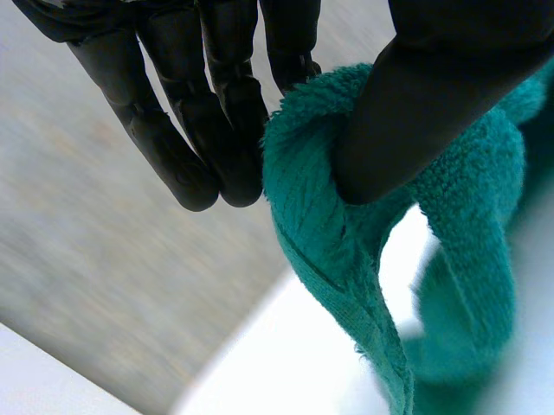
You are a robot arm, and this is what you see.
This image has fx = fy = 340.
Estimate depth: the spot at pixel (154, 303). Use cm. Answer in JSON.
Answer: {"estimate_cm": 60.8}
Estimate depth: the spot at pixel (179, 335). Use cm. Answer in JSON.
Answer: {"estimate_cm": 62.5}
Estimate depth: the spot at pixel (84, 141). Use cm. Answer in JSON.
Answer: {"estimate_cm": 54.4}
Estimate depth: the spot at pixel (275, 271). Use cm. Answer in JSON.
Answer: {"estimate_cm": 65.9}
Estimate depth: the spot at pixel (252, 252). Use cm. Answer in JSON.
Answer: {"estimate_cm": 64.5}
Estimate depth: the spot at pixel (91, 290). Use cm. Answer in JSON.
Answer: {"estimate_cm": 57.6}
